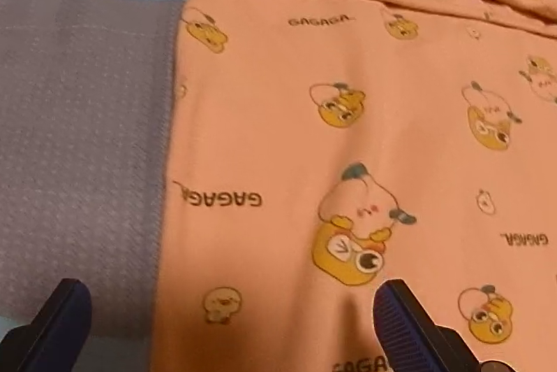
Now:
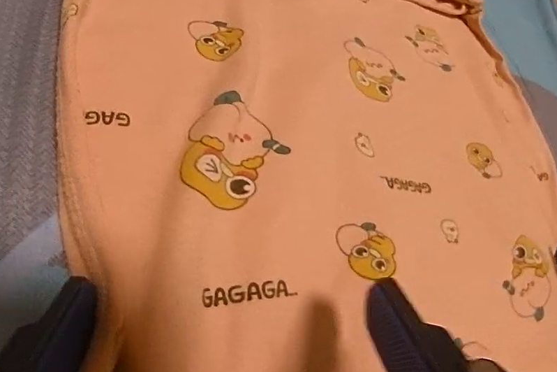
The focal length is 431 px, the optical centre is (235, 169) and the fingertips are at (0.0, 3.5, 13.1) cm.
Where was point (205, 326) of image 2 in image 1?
out of view
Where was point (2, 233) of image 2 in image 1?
[142, 316]
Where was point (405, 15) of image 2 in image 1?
[517, 46]
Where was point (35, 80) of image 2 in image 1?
[164, 162]
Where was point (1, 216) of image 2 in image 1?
[140, 300]
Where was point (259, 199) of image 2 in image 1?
[386, 273]
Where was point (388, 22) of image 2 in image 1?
[502, 58]
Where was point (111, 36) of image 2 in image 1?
[235, 109]
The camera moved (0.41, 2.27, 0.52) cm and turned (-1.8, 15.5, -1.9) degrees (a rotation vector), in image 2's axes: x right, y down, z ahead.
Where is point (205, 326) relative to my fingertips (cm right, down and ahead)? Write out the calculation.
Match in image 1: out of view, so can't triangulate
Depth by eye ~ 12.0 cm
Right of the camera ~ -0.9 cm
Down from the camera ~ 4.6 cm
Offset = (right, down, depth) - fingertips = (-0.9, 4.6, 12.0) - (0.0, 3.5, 13.1) = (-0.9, 1.1, -1.1) cm
Between the fingers? yes
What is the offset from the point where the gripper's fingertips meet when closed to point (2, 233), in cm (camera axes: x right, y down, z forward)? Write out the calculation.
Match in image 1: (142, 316)
Lens distortion: significant, but it mostly cancels in the depth
Without the rotation = (142, 316) rotated by (1.8, -15.5, 1.9) degrees = (5, 310)
Disparity in y = 310 - 233 = 77 px
Pixels from centre = 310 - 169 = 141 px
Depth = (focal length * move down - pixels from centre * move ahead) / disparity = (431 * 2.27 - 141 * 0.52) / 77 = (978.37 - 73.32) / 77 = 905.05 / 77 = 11.8 cm
Right of the camera ~ -7.2 cm
Down from the camera ~ 2.0 cm
Offset = (right, down, depth) - fingertips = (-7.2, 2.0, 11.8) - (0.0, 3.5, 13.1) = (-7.2, -1.5, -1.3) cm
Between the fingers? no
